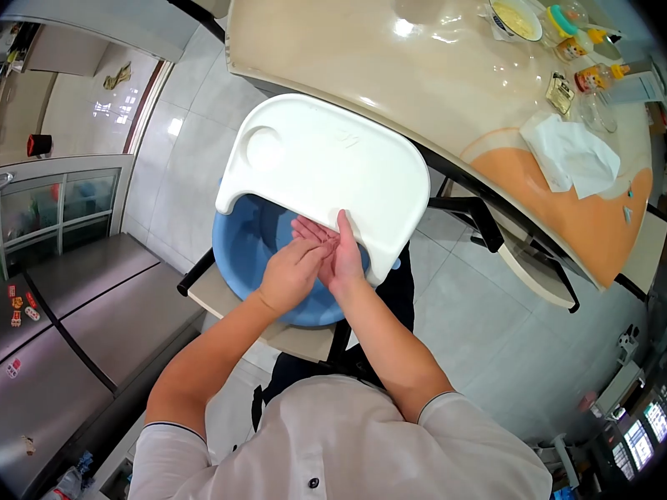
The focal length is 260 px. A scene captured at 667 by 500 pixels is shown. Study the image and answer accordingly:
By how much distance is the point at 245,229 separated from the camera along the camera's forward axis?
0.587m

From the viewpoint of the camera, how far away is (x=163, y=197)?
1.205m

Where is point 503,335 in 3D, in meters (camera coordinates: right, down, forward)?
(1.052, 0.526, 1.254)

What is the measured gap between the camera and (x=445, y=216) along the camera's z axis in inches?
44.44

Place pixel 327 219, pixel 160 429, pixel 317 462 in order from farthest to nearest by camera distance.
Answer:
pixel 327 219 > pixel 160 429 > pixel 317 462

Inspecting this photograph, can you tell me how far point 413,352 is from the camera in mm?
361

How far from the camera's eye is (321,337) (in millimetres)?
571

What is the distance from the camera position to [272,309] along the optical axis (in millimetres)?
386

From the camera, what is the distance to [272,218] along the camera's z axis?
0.611 metres

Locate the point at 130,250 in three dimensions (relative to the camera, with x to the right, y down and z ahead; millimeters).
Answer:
(-1335, 8, 1302)

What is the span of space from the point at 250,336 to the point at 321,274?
0.537 feet

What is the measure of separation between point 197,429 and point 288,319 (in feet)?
1.033

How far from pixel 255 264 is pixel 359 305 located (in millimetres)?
286

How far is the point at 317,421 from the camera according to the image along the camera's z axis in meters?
0.264

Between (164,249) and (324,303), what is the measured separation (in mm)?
1246

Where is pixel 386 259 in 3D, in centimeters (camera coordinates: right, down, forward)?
(9.6, 1.8, 45.5)

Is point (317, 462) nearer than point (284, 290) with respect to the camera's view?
Yes

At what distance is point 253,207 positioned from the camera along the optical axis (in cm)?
57.6

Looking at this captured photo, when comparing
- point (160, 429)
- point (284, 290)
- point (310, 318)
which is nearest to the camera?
point (160, 429)

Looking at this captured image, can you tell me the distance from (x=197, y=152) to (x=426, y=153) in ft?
3.642

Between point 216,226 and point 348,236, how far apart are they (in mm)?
274
